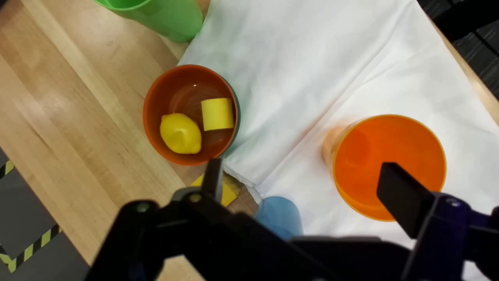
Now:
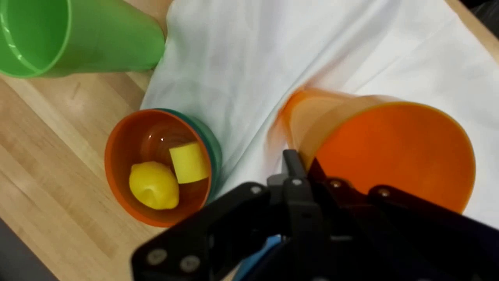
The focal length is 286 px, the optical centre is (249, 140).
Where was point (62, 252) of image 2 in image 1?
[71, 201]
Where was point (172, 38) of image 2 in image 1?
[210, 18]
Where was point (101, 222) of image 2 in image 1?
[117, 173]
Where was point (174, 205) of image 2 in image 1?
[197, 150]
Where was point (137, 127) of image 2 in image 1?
[174, 83]
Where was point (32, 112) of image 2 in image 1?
[68, 66]
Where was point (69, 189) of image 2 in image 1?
[91, 139]
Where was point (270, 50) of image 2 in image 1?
[292, 36]
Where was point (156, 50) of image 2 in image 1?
[198, 24]
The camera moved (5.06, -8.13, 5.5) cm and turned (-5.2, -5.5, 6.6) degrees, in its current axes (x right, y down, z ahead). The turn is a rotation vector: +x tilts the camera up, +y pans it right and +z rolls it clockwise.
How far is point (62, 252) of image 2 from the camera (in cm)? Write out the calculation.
In image 1: (71, 201)
Lens distortion: small
With the camera's turn undone = (71, 201) rotated by (5.2, 5.5, -6.6) degrees = (116, 189)
Disparity in y = 189 - 252 = -63 px
Pixels from centre = 189 - 140 = 49 px
Depth = (focal length * move down - pixels from centre * move ahead) / disparity = (286 * (-8.13) - 49 * 5.5) / (-63) = (-2325.18 - 269.5) / (-63) = -2594.68 / (-63) = 41.2 cm
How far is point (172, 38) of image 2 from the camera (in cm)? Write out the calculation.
In image 1: (210, 18)
Lens distortion: small
With the camera's turn undone = (210, 18) rotated by (5.2, 5.5, -6.6) degrees = (221, -8)
Disparity in x = 221 - 172 = 49 px
Pixels from centre = 221 - 249 = -28 px
Depth = (focal length * move right - pixels from centre * move ahead) / disparity = (286 * 5.06 - (-28) * 5.5) / 49 = (1447.16 - (-154)) / 49 = 1601.16 / 49 = 32.7 cm
